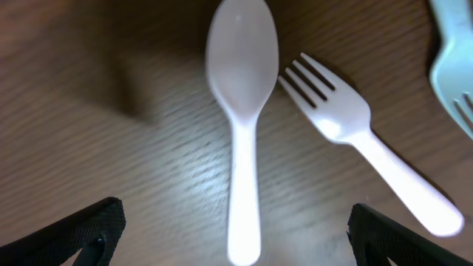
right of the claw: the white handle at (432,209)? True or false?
true
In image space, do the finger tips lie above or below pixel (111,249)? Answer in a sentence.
In the photo, the finger tips are above pixel (111,249).
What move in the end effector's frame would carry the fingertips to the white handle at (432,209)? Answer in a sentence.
Using the gripper's own axes, the move from the fingertips to the white handle at (432,209) is 127 millimetres to the right, 38 millimetres down and 47 millimetres forward.
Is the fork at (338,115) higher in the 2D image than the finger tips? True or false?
True.
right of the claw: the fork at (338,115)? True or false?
true
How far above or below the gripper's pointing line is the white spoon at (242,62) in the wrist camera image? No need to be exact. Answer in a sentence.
To bring the jaws onto the white spoon at (242,62) vertically in the wrist view, the gripper should travel 53 millimetres up.
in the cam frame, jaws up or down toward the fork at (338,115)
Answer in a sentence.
In the gripper's camera frame, the direction toward the fork at (338,115) is up.
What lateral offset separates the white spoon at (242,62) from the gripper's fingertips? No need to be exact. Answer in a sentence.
In the left-right direction, the white spoon at (242,62) is displaced from the claw by 4 millimetres to the right.
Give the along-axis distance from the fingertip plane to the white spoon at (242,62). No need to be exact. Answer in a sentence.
Along the tool axis, the white spoon at (242,62) sits beyond the tool tip by 48 millimetres.
